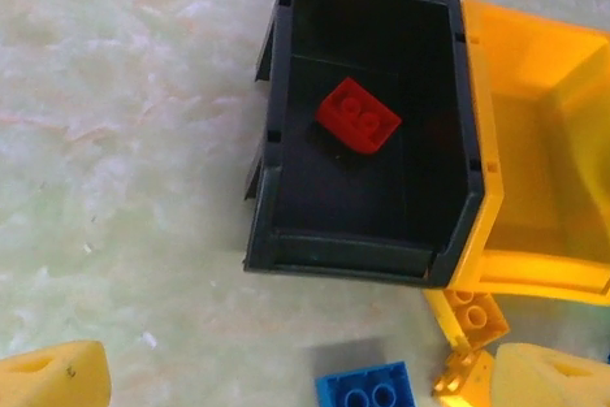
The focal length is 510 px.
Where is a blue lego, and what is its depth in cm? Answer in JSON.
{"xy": [367, 401], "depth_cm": 27.1}
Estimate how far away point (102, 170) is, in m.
0.310
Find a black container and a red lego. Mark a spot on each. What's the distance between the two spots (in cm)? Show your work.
Black container: pixel (388, 216), depth: about 33.9 cm
Red lego: pixel (350, 112), depth: about 34.7 cm
Offset across the image: about 7.4 cm
Depth offset = 34.7 - 33.9 = 0.8 cm
Distance = sqrt(offset across the image^2 + depth offset^2) = sqrt(7.4^2 + 0.8^2) = 7.4 cm
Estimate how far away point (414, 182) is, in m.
0.336
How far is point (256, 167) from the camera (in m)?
0.274
